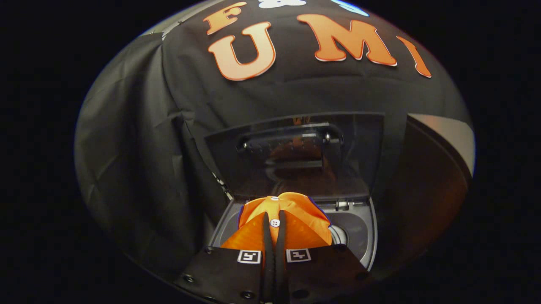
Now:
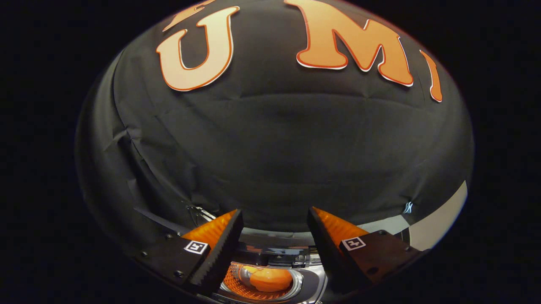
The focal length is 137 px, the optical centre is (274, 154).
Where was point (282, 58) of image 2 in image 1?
[307, 56]
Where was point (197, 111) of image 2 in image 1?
[251, 93]
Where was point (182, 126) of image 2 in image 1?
[236, 107]
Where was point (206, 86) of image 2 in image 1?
[257, 76]
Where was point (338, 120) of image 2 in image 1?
[350, 93]
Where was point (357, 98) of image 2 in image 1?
[357, 77]
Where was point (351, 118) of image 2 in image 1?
[357, 90]
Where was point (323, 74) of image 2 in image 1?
[332, 65]
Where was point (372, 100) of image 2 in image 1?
[368, 77]
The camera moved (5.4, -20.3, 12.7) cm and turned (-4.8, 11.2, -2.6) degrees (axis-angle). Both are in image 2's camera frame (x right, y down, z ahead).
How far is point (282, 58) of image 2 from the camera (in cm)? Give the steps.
Match in image 1: (307, 56)
Lens distortion: too large to triangulate
Depth by eye: about 24.6 cm
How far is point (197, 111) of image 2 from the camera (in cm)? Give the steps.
Match in image 1: (251, 93)
Lens distortion: too large to triangulate
Depth by eye: about 36.2 cm
